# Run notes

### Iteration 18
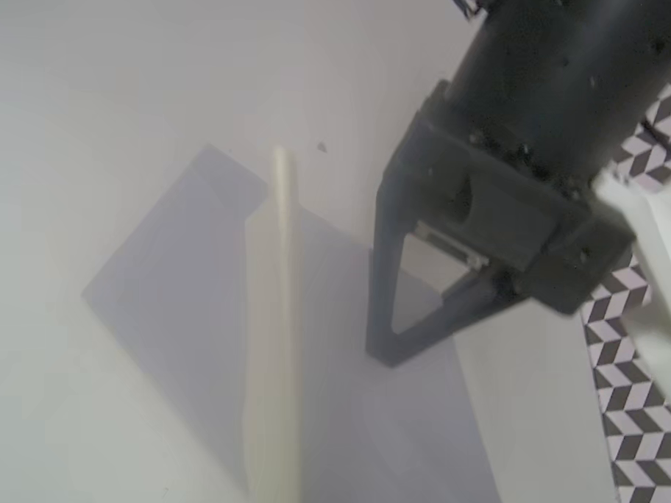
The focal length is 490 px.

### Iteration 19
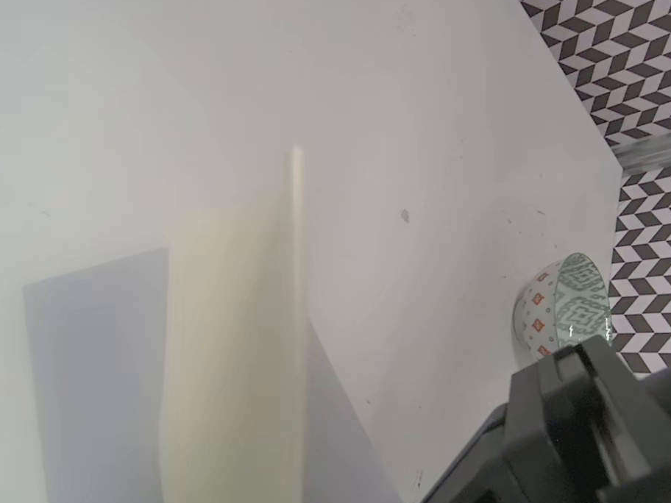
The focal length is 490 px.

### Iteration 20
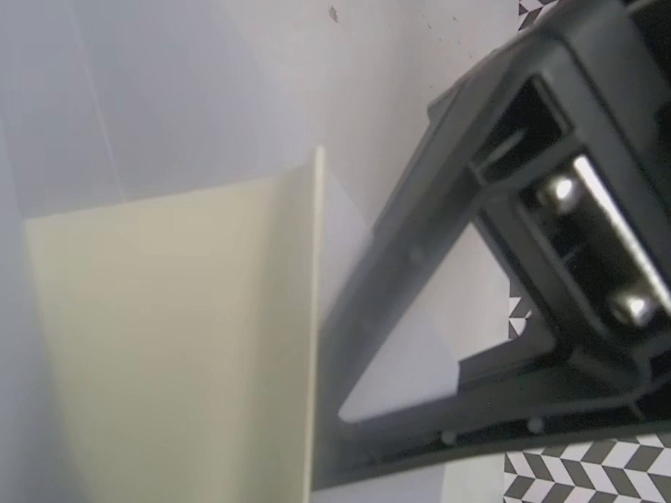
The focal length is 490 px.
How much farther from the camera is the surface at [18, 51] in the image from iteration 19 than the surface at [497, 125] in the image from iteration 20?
13.3 cm
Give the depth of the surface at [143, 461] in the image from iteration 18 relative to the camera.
27.5 cm
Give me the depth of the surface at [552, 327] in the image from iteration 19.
53.7 cm
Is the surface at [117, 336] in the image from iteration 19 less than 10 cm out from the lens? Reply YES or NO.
NO
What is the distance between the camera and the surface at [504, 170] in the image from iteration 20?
9.7 cm
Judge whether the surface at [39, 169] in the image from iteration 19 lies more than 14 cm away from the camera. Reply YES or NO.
YES
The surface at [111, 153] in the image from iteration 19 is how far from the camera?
26.0 cm
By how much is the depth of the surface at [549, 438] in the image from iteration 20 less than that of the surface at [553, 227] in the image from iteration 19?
59.2 cm
